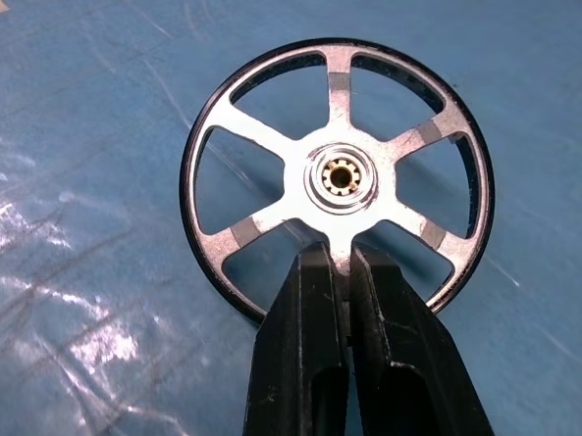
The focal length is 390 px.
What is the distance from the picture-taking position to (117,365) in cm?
10.5

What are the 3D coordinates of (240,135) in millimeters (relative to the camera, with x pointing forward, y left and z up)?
(100, 13, 21)

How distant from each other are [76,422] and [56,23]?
17.0 cm

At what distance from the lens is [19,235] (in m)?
0.121

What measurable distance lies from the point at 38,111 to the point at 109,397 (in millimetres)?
110

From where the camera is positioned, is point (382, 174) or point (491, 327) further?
point (491, 327)

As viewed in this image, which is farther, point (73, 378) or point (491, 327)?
point (491, 327)

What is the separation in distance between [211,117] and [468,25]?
0.188 metres

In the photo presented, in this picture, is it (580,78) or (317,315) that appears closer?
(317,315)

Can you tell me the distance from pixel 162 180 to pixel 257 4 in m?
0.122

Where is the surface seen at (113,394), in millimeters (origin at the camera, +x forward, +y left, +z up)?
(102, 46, -46)

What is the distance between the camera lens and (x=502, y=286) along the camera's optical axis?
132 millimetres

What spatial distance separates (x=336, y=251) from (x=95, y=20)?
16.5 centimetres

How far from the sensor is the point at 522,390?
115 millimetres

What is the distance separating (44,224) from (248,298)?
2.75 inches

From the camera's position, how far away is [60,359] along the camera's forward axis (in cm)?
10.5

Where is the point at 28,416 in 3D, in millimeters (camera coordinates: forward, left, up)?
(97, 65, -50)

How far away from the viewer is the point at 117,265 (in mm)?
119

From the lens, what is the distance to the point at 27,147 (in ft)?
0.453

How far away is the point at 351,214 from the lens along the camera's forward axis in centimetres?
9.9

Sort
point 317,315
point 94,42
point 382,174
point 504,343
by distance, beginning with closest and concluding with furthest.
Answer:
1. point 317,315
2. point 382,174
3. point 504,343
4. point 94,42

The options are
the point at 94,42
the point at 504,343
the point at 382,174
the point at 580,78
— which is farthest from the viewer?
the point at 580,78

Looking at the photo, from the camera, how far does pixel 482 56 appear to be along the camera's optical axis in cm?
20.3
